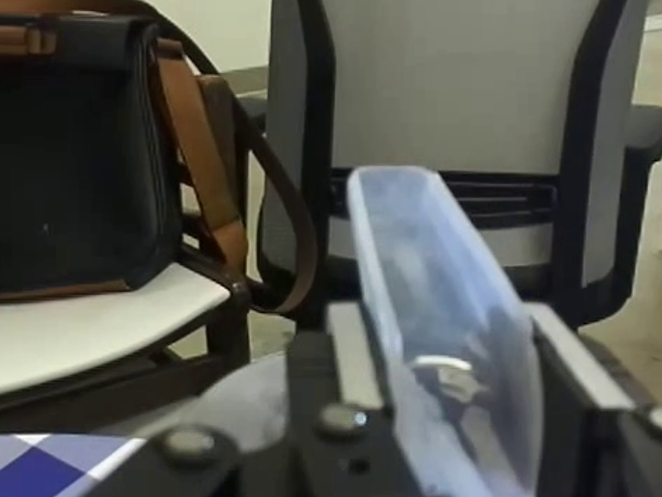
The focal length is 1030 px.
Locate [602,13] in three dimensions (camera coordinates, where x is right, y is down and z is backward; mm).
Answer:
(344, -301, -1354)

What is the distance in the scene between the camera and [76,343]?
1.061 metres

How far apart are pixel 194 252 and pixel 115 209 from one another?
0.112 meters

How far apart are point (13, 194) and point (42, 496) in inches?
26.64

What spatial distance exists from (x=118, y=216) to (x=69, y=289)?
10.0cm

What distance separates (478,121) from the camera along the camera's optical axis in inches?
55.75

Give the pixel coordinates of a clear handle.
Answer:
(442, 291)

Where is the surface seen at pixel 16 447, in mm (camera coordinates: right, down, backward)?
(-188, 119, -600)

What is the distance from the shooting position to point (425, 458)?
0.150 meters

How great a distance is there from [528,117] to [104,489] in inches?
53.23

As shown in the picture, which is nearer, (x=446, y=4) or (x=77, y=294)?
(x=77, y=294)

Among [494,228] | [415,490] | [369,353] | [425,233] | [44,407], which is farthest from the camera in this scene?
[494,228]

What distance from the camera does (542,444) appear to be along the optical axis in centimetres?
15.9

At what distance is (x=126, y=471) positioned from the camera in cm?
11.5

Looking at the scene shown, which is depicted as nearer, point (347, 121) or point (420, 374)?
point (420, 374)

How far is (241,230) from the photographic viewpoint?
1.229 m

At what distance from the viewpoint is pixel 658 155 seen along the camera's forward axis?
1657mm

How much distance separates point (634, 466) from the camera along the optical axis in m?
0.126
